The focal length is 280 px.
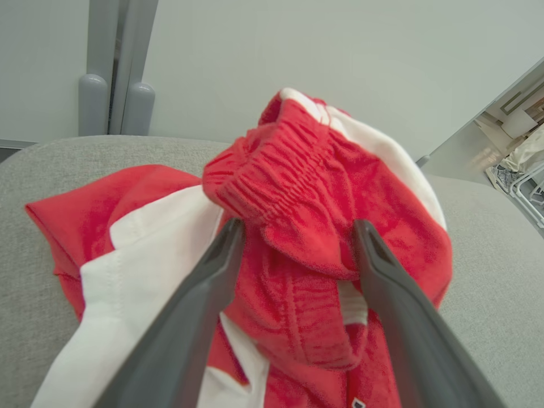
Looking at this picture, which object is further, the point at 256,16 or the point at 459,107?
the point at 459,107

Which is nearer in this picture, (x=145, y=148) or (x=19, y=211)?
(x=19, y=211)

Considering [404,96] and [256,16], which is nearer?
[256,16]

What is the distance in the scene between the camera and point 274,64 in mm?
536

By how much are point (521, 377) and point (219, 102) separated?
613 millimetres

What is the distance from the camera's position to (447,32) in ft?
1.873

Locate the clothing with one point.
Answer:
(293, 187)

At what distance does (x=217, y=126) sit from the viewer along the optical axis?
60.6 cm

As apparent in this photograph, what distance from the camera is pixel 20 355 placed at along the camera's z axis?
159mm

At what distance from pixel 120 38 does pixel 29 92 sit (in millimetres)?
168

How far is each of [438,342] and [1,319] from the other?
9.27 inches

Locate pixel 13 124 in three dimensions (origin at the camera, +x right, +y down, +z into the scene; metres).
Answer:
(-0.424, -0.131, 0.474)

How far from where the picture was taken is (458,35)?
0.584m

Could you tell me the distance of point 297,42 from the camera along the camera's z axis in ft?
1.686

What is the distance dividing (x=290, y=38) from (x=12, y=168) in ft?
1.483

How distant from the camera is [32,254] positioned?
191 millimetres

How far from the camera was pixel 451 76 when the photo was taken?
0.675 meters

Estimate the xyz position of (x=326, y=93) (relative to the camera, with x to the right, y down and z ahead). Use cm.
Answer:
(12.1, -24.2, 61.6)
